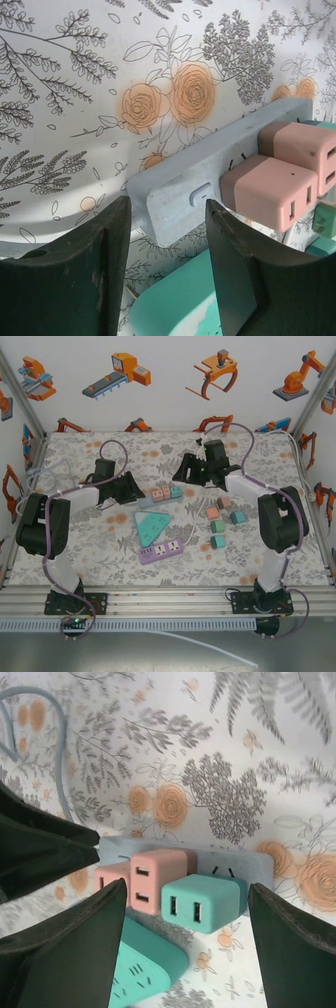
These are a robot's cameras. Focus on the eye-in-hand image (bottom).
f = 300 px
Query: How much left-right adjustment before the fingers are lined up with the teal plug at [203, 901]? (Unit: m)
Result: Right 0.01m.
